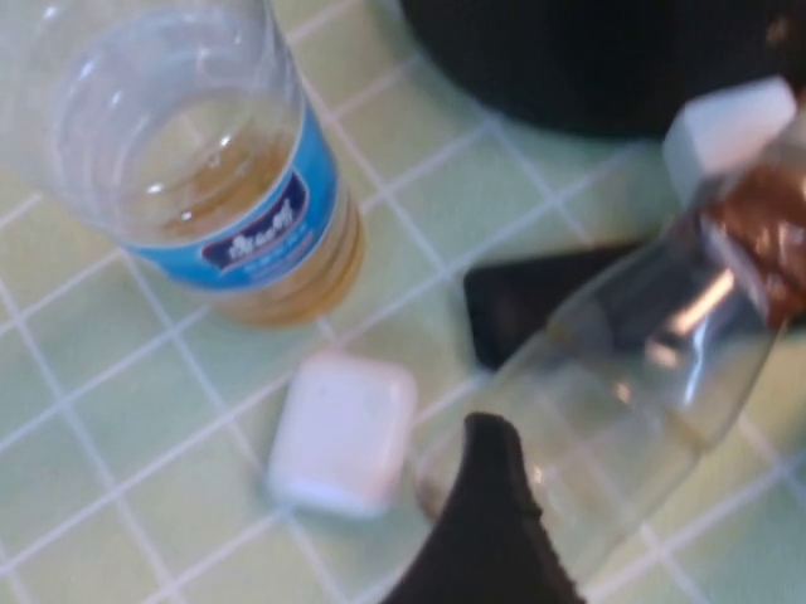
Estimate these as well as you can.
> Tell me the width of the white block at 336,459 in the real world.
I'd say 1.7 inches.
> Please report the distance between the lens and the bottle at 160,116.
Estimated at 5.8 inches.
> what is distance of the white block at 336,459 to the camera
Depth: 9.8 inches.
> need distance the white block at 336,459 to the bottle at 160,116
About 5.3 inches.
